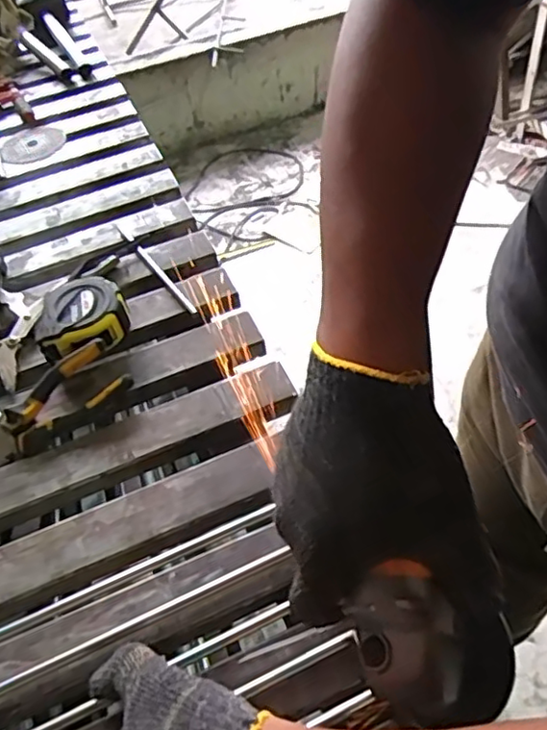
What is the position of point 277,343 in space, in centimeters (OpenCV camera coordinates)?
(1.1, -6.3, 177.9)

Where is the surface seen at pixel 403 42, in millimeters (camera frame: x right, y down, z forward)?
(66, -164, 304)

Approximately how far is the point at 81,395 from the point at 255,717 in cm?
33.6

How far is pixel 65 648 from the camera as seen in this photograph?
1.502 ft

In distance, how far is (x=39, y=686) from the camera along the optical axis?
0.442 meters

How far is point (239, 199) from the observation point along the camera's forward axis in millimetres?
2202

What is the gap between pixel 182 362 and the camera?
614 millimetres

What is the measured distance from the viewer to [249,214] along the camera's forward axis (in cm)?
213.5

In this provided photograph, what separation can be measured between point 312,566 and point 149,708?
0.137m

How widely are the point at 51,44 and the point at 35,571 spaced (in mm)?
1026

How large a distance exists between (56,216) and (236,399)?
1.297 feet

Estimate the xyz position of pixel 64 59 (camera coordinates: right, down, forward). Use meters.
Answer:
(-0.389, -0.569, 1.109)

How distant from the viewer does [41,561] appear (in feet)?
1.630

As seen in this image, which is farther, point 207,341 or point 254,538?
point 207,341

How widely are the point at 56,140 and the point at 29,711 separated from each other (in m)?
0.758

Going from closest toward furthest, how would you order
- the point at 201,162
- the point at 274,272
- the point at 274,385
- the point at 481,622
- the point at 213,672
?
1. the point at 481,622
2. the point at 213,672
3. the point at 274,385
4. the point at 274,272
5. the point at 201,162

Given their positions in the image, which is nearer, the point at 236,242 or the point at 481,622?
the point at 481,622

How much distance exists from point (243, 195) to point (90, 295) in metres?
1.680

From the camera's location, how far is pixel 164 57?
2131 mm

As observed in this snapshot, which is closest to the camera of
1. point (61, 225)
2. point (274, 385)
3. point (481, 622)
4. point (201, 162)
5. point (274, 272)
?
point (481, 622)

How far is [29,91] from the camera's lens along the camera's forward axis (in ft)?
3.298

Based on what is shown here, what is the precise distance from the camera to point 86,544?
50.5 centimetres
